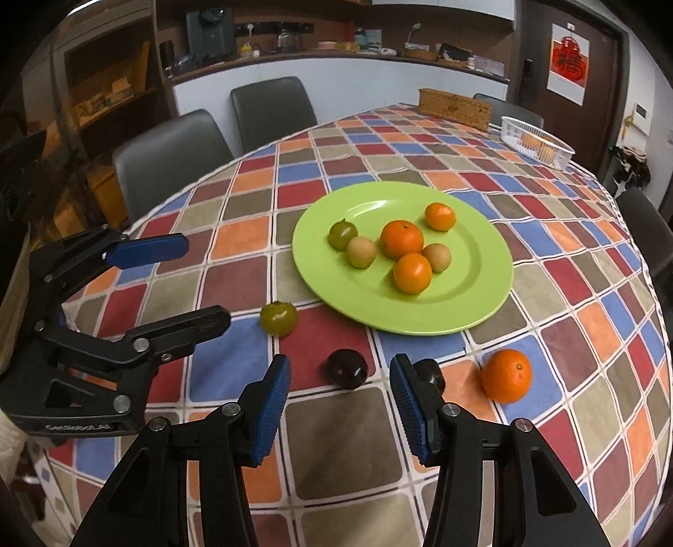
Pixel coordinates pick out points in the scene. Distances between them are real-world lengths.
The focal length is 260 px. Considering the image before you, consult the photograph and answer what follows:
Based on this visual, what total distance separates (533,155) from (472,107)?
10.92 inches

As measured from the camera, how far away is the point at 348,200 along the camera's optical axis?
29.0 cm

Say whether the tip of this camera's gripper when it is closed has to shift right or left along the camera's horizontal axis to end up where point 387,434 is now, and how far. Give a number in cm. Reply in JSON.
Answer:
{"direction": "right", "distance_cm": 2.9}

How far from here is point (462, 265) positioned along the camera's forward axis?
235mm

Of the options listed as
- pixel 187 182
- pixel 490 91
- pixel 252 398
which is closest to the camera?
pixel 252 398

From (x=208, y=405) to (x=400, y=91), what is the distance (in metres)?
2.122

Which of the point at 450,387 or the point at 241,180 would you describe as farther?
the point at 241,180

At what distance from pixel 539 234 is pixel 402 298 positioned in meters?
0.254

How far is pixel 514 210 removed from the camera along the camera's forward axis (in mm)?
318

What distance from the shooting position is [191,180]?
0.661m

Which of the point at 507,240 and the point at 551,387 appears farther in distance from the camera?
the point at 507,240

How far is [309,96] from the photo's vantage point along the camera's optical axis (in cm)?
104.5

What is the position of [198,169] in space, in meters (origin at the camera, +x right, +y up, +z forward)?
(-0.448, 0.379, 0.666)

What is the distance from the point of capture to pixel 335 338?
196mm

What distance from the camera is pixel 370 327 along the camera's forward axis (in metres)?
0.200

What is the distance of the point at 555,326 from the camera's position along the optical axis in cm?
18.9

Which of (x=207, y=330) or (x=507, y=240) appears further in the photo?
(x=507, y=240)

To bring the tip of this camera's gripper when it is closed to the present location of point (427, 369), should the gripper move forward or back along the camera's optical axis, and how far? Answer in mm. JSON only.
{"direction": "forward", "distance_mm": 26}

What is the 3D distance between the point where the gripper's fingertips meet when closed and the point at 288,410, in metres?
0.066

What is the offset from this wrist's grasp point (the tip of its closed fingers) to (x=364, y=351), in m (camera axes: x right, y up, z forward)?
(0.016, -0.008, 0.059)

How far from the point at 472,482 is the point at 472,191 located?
396 millimetres

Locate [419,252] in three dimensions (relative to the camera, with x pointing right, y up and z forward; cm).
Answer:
(7.2, 3.5, 22.7)

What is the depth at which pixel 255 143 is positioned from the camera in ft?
2.798

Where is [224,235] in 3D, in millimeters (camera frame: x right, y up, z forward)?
(-139, 65, 285)

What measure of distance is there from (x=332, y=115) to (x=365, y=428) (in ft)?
5.084

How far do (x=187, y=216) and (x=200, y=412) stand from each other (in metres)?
0.288

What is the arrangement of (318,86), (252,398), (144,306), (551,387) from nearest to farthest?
(252,398) → (551,387) → (144,306) → (318,86)
